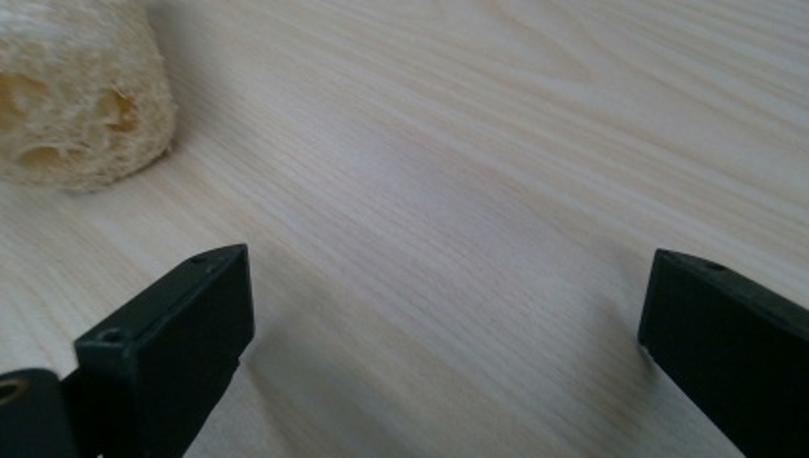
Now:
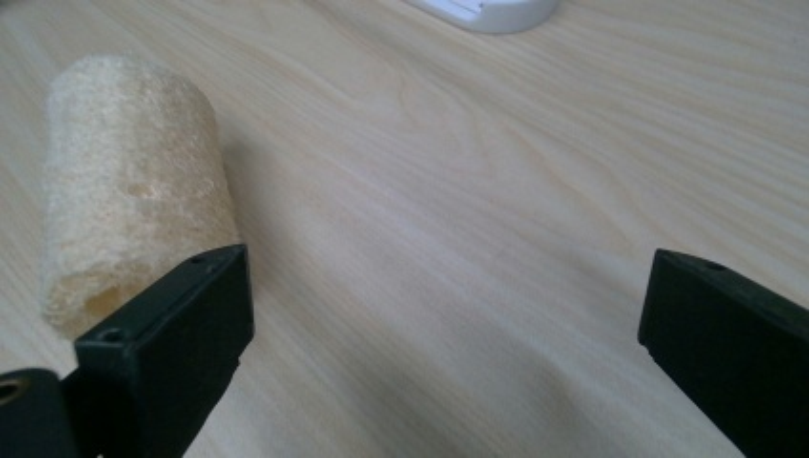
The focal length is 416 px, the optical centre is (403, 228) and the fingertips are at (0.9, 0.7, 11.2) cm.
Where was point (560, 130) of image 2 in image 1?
out of view
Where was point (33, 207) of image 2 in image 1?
out of view
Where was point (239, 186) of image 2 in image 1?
[168, 42]
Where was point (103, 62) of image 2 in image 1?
out of view
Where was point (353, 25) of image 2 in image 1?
out of view
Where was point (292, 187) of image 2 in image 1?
[227, 40]
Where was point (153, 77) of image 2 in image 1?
out of view
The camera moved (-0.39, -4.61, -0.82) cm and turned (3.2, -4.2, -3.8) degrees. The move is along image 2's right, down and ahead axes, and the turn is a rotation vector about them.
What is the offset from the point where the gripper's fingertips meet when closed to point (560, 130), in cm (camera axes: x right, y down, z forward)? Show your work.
Match in image 1: out of view, so can't triangulate
Estimated depth ≈ 17.1 cm
Right of the camera = (x - centre x) · depth / focal length = (560 - 403) · 17.1 / 416 = 6.5 cm
Down from the camera = (y - centre y) · depth / focal length = (130 - 228) · 17.1 / 416 = -4.0 cm
From the fingertips = (right, down, depth) - fingertips = (6.5, -4.0, 17.1) - (0.9, 0.7, 11.2) = (5.6, -4.7, 5.9) cm
Between the fingers? no
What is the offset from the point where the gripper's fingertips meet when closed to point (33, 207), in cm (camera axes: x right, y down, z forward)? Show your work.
Match in image 1: out of view, so can't triangulate
Estimated depth ≈ 16.3 cm
Right of the camera ≈ -14.7 cm
Down from the camera ≈ -0.9 cm
From the fingertips = (right, down, depth) - fingertips = (-14.7, -0.9, 16.3) - (0.9, 0.7, 11.2) = (-15.6, -1.6, 5.1) cm
Between the fingers? no
